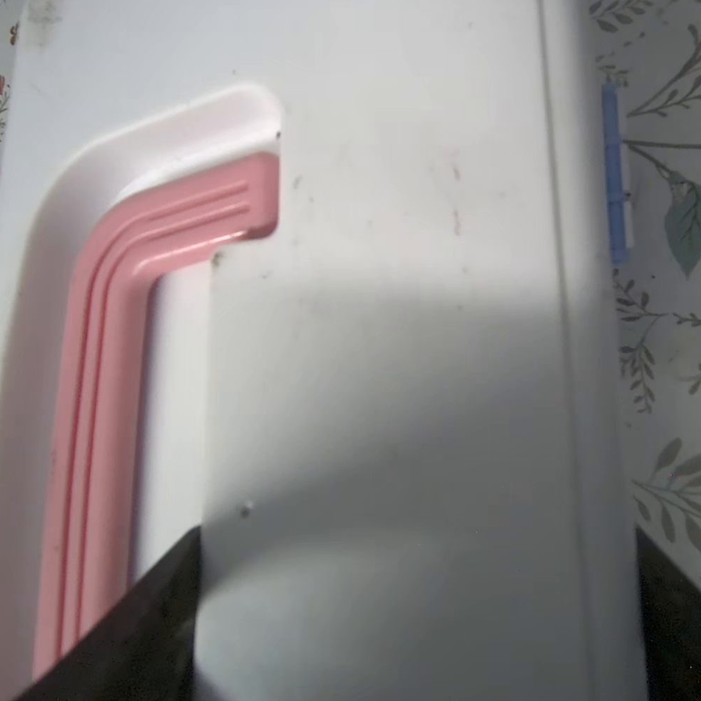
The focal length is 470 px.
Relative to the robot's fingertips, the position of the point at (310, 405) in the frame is higher.
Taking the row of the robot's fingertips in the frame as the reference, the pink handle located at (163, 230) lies above it.
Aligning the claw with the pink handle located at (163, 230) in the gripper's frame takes 5.3 cm left and 5.2 cm up.
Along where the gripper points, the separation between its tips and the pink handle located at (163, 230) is 3.5 cm.
